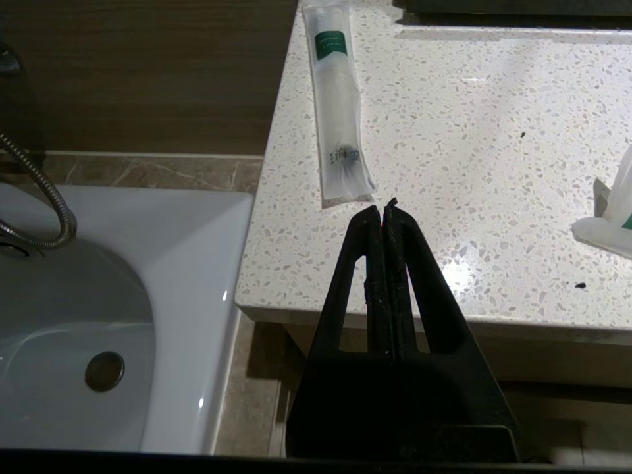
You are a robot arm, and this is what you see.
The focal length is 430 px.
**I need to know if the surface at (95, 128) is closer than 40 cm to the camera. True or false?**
False

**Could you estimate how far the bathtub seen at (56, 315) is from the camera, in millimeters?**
Around 923 mm.

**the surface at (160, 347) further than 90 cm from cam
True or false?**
False

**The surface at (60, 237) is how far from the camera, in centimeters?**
59.4 cm from the camera.

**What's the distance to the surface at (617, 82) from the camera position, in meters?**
0.311 m or so.

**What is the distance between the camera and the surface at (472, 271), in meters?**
It's 0.256 m away.

